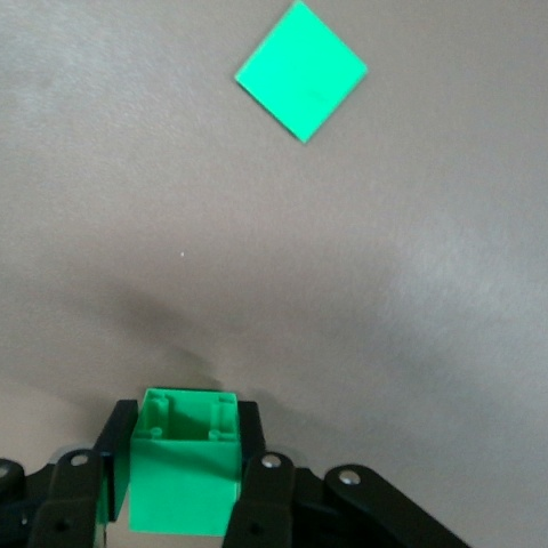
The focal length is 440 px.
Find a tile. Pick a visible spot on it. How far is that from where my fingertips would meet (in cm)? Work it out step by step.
Where the fingertips would meet: at (185, 446), depth ≈ 16.4 cm
Tile: at (301, 71), depth ≈ 14.5 cm
Ahead = object depth − fingertip depth = 14.5 − 16.4 = -1.9 cm
Right of the fingertips ≈ 3.9 cm
Down from the fingertips ≈ -13.0 cm
Distance = √(ahead² + right² + down²) = √((-1.9)² + 3.9² + (-13.0)²) = 13.7 cm
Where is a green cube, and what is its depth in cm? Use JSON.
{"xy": [184, 461], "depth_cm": 12.9}
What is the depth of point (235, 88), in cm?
14.8
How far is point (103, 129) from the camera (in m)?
0.149
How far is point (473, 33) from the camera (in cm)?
14.4
